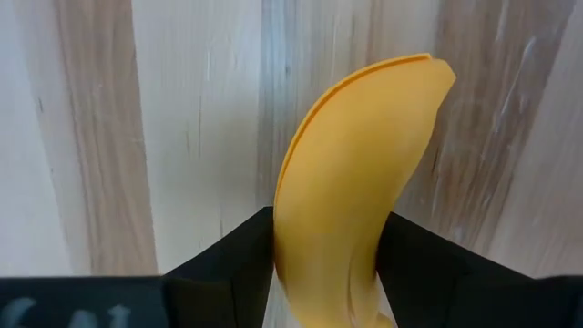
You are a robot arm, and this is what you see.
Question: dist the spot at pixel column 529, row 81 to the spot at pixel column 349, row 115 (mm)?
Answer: Best guess: 60 mm.

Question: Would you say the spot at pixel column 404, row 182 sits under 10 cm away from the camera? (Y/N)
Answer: Y

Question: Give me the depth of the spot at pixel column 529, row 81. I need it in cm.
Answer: Approximately 8.9 cm.

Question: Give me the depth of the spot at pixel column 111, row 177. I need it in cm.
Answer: Maybe 11.6 cm.

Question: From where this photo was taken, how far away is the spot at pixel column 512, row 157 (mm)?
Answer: The depth is 96 mm.

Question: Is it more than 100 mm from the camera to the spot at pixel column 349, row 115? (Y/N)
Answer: N

